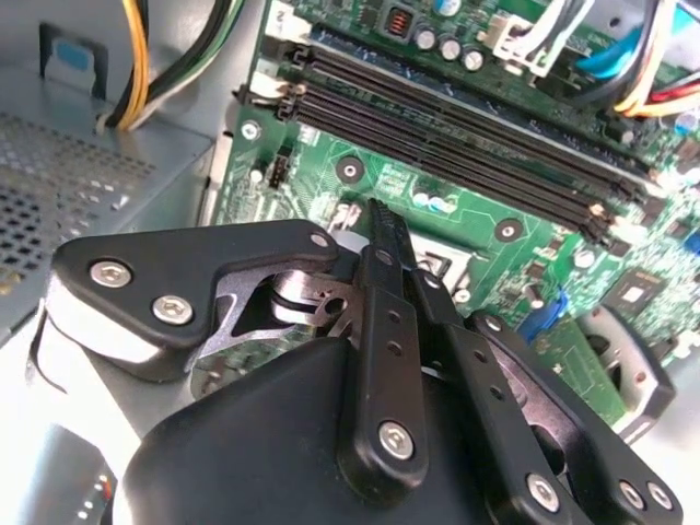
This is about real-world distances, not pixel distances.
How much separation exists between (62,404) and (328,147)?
133 mm

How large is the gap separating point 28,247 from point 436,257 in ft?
0.497

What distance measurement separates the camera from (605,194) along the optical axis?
0.182 m

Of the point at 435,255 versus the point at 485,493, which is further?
the point at 435,255

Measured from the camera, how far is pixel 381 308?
0.097 m

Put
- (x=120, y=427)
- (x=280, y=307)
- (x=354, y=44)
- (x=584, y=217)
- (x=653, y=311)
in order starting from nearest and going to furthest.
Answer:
(x=120, y=427) < (x=280, y=307) < (x=354, y=44) < (x=584, y=217) < (x=653, y=311)

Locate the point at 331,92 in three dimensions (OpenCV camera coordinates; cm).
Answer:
(-0.6, -6.3, 16.3)

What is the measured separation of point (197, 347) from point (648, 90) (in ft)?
0.458

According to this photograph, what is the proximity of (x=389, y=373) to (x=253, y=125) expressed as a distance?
0.130 meters

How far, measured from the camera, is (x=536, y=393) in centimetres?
10.5

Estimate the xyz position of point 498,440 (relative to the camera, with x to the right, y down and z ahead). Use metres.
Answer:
(0.026, 0.031, 0.074)

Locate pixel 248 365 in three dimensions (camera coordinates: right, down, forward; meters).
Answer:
(-0.059, 0.063, 0.254)

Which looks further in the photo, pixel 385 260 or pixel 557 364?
pixel 557 364

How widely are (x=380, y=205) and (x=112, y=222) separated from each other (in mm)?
90

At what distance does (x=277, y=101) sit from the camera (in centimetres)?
16.0

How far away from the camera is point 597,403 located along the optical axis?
16.2cm

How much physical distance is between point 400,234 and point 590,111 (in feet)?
0.293

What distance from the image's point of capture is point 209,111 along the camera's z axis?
7.23 inches

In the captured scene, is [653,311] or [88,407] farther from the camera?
[653,311]

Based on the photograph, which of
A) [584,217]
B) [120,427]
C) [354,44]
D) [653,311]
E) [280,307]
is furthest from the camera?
[653,311]

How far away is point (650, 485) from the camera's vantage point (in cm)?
8.6

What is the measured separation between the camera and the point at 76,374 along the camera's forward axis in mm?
73

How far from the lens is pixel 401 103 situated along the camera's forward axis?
16.3cm
